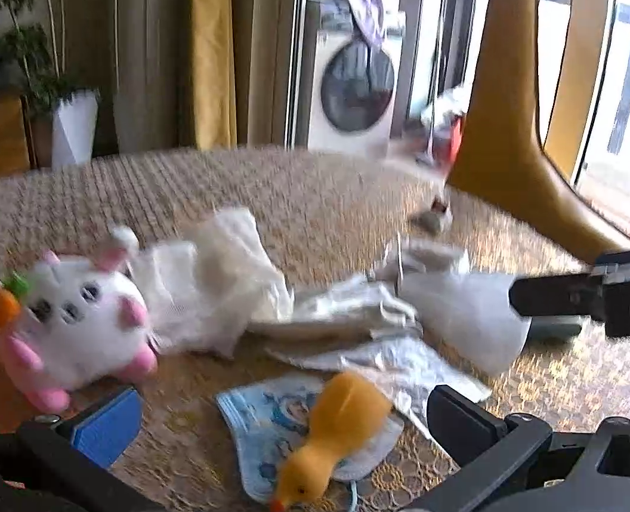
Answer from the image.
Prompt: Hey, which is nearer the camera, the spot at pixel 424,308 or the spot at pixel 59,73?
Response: the spot at pixel 424,308

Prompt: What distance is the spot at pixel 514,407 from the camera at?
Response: about 30.0 cm

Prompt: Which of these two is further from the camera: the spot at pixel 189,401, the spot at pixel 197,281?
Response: the spot at pixel 197,281

